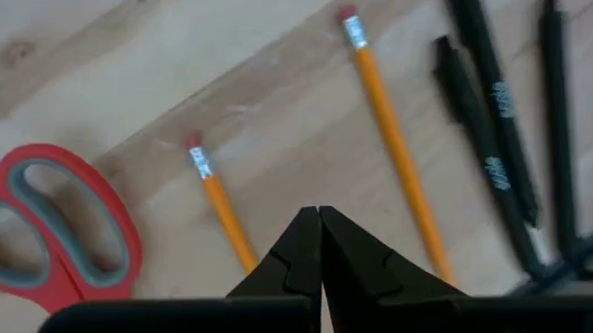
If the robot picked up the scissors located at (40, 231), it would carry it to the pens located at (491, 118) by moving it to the right in the frame.
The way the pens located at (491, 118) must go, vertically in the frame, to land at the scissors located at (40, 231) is down.
